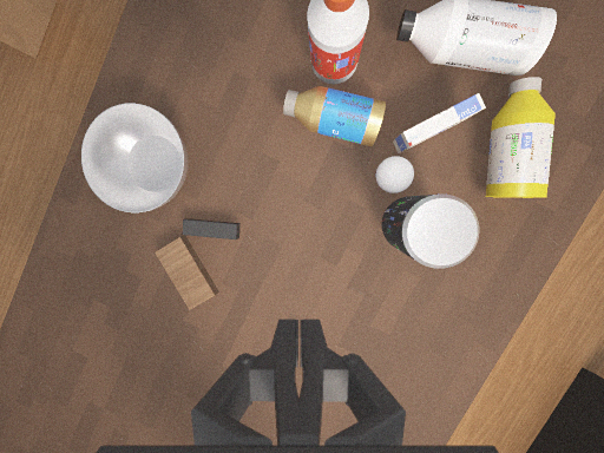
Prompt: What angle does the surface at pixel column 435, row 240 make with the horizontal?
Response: 0 degrees

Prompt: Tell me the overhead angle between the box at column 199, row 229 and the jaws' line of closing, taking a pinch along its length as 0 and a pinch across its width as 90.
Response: 4 degrees

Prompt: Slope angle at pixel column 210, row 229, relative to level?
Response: 0 degrees

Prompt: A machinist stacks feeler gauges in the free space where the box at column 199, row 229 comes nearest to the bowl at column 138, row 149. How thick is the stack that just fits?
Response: 1.2 inches

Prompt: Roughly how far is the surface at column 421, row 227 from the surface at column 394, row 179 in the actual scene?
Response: 3.3 inches

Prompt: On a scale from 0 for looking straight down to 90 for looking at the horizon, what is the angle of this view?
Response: 6 degrees

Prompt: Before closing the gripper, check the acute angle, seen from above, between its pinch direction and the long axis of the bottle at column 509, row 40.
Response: 10 degrees

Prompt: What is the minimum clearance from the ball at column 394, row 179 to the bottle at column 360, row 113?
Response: 0.9 inches

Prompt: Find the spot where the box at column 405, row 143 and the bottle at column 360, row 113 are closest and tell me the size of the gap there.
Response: 1.1 inches

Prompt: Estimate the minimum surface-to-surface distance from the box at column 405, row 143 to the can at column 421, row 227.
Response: 2.3 inches

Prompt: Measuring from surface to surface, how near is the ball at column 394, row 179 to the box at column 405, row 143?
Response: 0.3 inches

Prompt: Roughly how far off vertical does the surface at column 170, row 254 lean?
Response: 90 degrees

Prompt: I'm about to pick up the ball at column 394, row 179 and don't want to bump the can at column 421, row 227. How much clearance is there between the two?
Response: 0.3 inches

